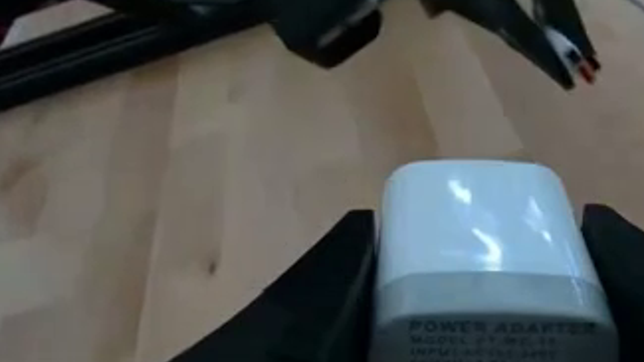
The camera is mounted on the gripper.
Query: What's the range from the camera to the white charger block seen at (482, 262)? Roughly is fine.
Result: 81 mm
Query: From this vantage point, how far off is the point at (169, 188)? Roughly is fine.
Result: 414 mm
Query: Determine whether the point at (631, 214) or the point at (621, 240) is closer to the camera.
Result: the point at (621, 240)
